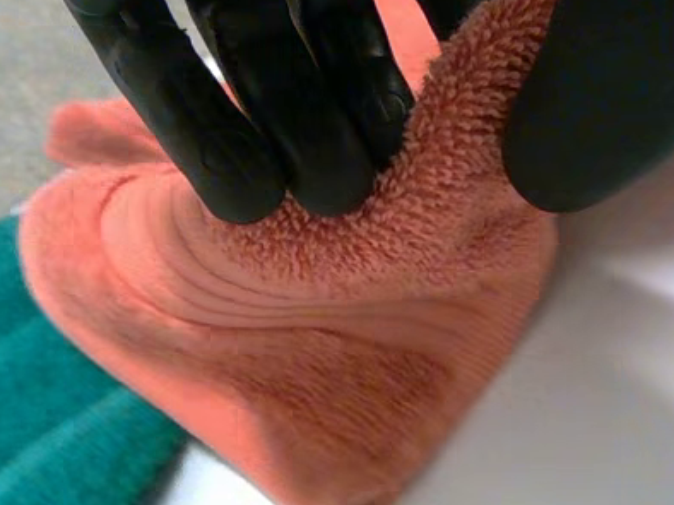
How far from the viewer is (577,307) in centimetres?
13.8

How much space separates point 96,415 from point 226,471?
1.59 inches

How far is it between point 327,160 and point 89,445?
0.104 m

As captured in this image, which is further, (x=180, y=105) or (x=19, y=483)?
(x=19, y=483)

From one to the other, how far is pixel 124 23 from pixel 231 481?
4.15 inches

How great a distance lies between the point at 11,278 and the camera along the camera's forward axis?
10.26 inches

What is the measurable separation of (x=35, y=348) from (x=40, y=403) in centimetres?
2.6

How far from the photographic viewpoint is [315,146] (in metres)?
0.114

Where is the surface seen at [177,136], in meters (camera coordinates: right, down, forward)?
(-0.026, -0.019, 0.113)

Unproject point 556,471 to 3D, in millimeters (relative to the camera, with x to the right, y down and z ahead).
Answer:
(38, 38, 115)

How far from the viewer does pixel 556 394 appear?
0.414 feet

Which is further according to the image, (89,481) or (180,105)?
(89,481)

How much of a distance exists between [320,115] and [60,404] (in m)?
0.122

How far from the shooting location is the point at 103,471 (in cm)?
16.9

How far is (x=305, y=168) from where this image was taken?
11.5 cm

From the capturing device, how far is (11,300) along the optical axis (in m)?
0.252

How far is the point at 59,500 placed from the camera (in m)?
0.162

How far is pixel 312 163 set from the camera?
115mm

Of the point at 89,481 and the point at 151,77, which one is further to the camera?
the point at 89,481

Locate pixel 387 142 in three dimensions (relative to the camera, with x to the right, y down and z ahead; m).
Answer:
(0.009, -0.020, 0.119)

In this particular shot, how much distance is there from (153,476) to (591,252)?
0.399 ft
